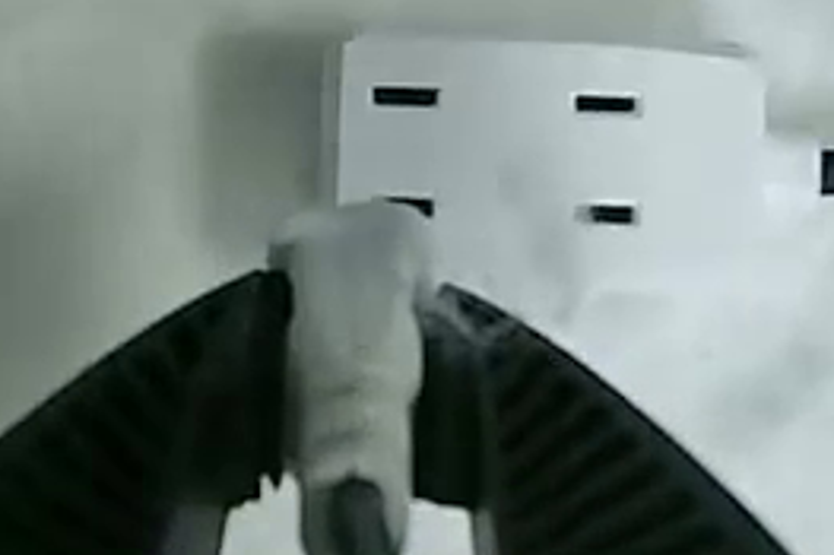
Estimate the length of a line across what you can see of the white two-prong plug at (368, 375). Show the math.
Actual span: about 1.2 cm
Edges: (285, 383), (421, 370)
Span in pixels = sqrt((421 - 285)^2 + (383 - 370)^2) = 137 px
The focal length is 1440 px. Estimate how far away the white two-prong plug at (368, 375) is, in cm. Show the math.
Distance from the camera = focal length * actual span / span in pixels = 1440 * 1.2 / 137 = 12.6 cm
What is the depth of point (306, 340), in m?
0.126
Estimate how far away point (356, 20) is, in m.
0.178
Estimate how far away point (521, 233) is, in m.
0.167
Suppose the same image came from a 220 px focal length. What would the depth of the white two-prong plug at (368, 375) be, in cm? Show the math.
Distance from the camera = focal length * actual span / span in pixels = 220 * 1.2 / 137 = 1.9 cm
